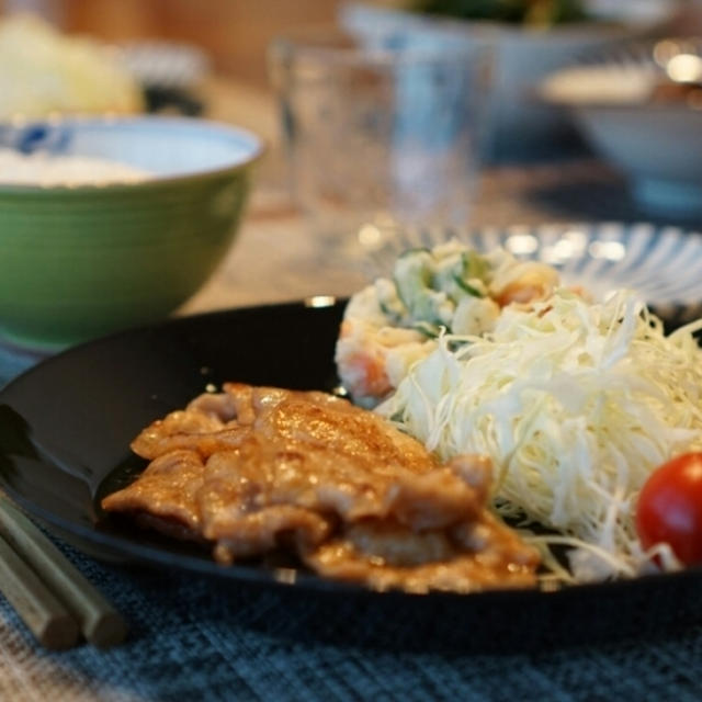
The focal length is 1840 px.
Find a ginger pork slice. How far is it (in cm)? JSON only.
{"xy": [323, 491], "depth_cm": 46.3}
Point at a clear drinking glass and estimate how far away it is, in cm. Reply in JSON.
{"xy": [381, 131], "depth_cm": 83.5}
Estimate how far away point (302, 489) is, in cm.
46.7
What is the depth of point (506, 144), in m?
1.01
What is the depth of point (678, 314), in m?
0.60
